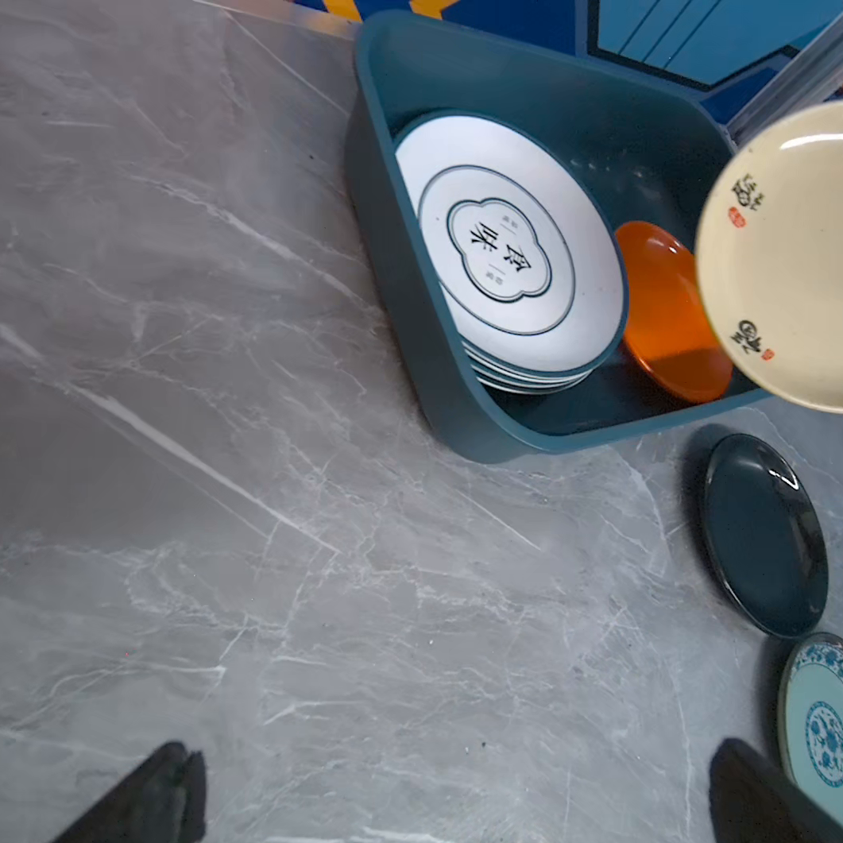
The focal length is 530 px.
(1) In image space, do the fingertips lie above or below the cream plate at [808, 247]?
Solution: In the image, the fingertips are below the cream plate at [808, 247].
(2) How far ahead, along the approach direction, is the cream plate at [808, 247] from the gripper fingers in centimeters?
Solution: 24.7 cm in the pointing direction.
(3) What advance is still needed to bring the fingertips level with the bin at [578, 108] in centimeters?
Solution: The bin: 41.5 cm.
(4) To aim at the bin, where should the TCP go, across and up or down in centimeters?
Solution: Roughly 10.0 cm right and 13.4 cm up.
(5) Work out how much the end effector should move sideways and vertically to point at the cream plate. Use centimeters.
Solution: Move 19.7 cm right and 5.8 cm up.
